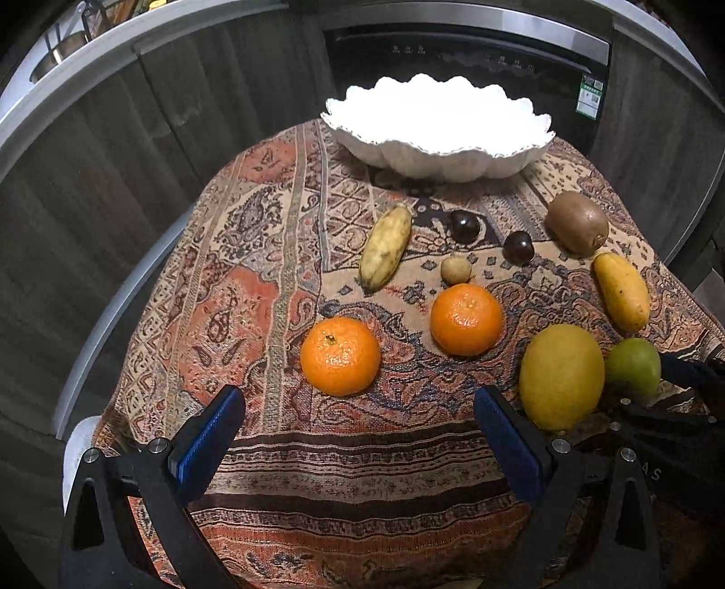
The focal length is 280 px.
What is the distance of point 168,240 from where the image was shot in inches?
16.33

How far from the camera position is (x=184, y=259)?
26.7cm

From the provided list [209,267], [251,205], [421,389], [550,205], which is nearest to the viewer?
[421,389]

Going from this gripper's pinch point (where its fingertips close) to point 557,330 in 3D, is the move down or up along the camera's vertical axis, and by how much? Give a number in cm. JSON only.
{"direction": "up", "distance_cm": 2.2}

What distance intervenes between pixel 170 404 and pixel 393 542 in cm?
19.1

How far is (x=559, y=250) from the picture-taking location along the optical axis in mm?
204

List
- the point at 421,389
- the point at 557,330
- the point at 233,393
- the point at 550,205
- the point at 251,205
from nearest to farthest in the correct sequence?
the point at 233,393 < the point at 557,330 < the point at 421,389 < the point at 550,205 < the point at 251,205

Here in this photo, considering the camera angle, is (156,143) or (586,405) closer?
(586,405)

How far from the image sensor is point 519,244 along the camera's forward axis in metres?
0.19

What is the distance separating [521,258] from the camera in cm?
19.6

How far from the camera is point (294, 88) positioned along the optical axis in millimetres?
488

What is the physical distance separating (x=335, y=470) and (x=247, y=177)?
1.226 ft

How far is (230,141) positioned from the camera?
43.6cm

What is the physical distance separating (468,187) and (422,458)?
26.2 cm

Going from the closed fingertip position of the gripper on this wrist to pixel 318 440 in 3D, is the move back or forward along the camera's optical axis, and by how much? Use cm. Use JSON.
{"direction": "forward", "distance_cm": 2.6}

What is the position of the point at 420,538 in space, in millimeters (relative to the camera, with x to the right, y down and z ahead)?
(35, 131, 114)

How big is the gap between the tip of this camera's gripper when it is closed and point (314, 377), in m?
0.03

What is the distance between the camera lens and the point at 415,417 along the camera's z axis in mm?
156

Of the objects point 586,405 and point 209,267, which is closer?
point 586,405

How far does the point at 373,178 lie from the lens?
29.1 centimetres

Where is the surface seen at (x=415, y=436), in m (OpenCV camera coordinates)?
(0.033, 0.075, 0.149)

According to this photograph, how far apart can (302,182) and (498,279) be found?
24.5 cm

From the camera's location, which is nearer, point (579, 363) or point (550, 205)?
point (579, 363)

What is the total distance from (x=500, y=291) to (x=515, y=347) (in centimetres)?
4.8

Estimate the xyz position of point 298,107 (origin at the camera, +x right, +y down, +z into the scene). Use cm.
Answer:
(-14.3, -48.0, 53.1)

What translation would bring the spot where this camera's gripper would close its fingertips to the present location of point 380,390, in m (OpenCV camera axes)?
(0.014, 0.017, 0.038)

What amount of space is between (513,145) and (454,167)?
14.8 cm
